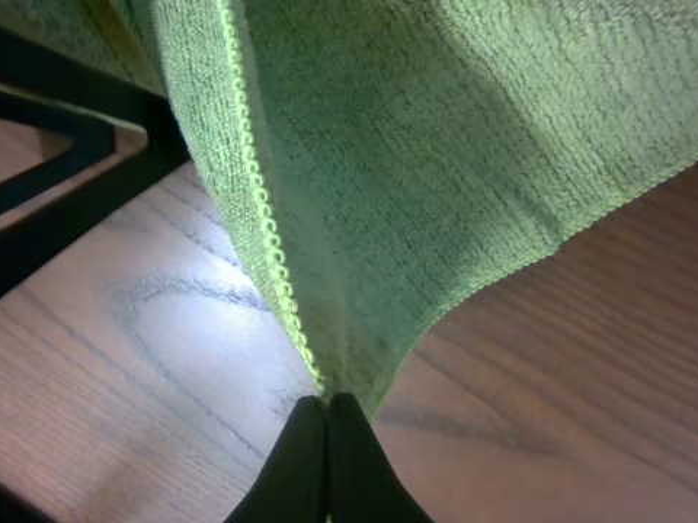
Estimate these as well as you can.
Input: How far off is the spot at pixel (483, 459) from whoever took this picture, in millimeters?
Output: 198 mm.
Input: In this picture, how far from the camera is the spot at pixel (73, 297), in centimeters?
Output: 22.2 cm.
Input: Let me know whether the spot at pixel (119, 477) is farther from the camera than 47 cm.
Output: No.
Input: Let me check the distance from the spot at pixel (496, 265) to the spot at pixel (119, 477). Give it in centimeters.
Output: 22.3 cm.
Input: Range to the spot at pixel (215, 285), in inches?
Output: 8.0 in.
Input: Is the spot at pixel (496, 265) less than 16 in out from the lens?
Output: Yes.
